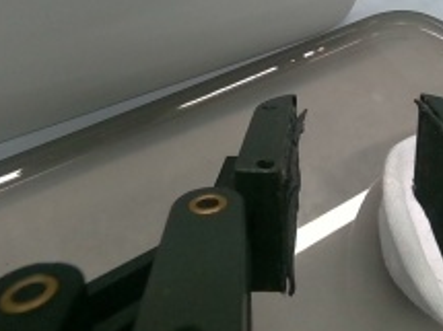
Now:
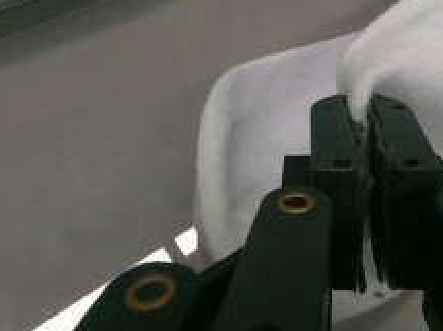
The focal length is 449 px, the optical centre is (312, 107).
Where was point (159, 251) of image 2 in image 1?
hidden
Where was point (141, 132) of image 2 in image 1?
[314, 183]
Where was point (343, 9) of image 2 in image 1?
out of view
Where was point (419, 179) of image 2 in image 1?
on the gripper
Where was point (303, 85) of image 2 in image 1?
out of view
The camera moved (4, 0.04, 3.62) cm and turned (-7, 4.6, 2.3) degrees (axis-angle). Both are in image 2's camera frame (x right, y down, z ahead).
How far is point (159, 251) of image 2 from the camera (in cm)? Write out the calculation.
In image 1: hidden, so can't triangulate
Estimated depth ≈ 11.7 cm
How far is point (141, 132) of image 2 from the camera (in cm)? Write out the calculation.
In image 1: (314, 183)
Lens distortion: small
Corrected for the turn = (314, 183) rotated by (7, -4.6, -2.3) degrees = (280, 128)
Shift in x = 280 − 141 = 139 px
Pixels from centre = 280 − 312 = -32 px
Depth = (focal length × move right − pixels from centre × move ahead) ÷ shift = (449 × 4 − (-32) × 3.62) ÷ 139 = (1796 − (-115.84)) ÷ 139 = 1911.84 ÷ 139 = 13.8 cm
